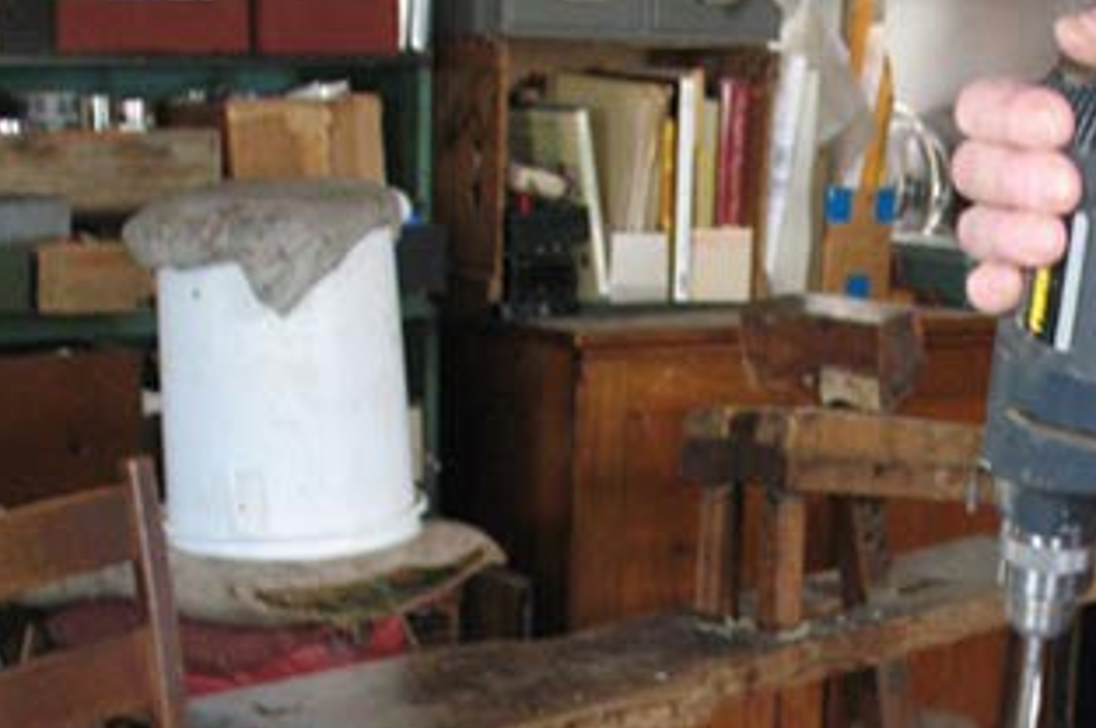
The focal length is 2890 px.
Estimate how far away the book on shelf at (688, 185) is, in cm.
410.2
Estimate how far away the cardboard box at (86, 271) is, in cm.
372.9
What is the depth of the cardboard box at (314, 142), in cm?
386.1
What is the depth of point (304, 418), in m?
3.227
